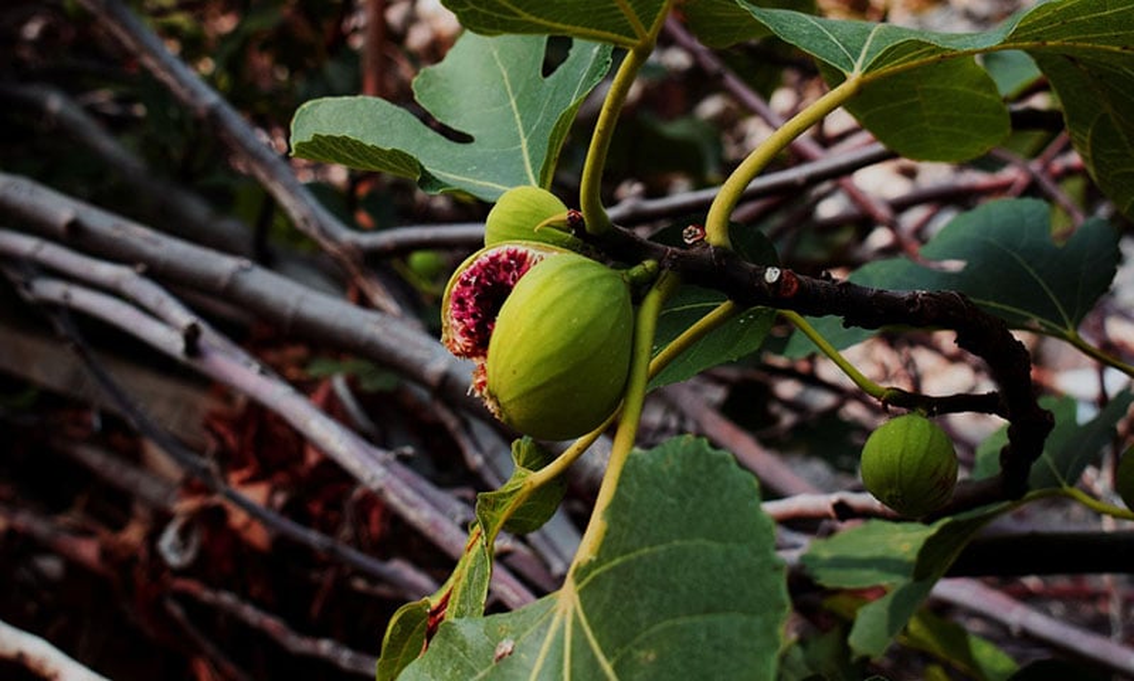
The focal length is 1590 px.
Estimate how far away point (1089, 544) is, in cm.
56.9
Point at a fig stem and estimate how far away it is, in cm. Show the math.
Location: (627, 414)
Endpoints: (570, 579), (666, 273)
Apparent span = sqrt((666 - 570)**2 + (579 - 273)**2) = 321 px
Real span ~ 8.4 cm
Distance from the camera = focal length * real span / apparent span = 1590 * 8.4 / 321 = 41.6 cm
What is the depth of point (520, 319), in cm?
40.7
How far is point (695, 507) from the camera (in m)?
0.387
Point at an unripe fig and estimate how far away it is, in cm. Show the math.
Location: (560, 348)
Endpoints: (533, 436), (588, 258)
Apparent span = sqrt((588 - 533)**2 + (436 - 258)**2) = 186 px
Real span ~ 4.8 cm
Distance from the camera = focal length * real span / apparent span = 1590 * 4.8 / 186 = 41.0 cm
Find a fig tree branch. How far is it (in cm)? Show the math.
Location: (872, 314)
Endpoints: (617, 229), (1051, 416)
Apparent span = sqrt((1051 - 617)**2 + (416 - 229)**2) = 473 px
Real span ~ 13.3 cm
Distance from the camera = focal length * real span / apparent span = 1590 * 13.3 / 473 = 44.7 cm
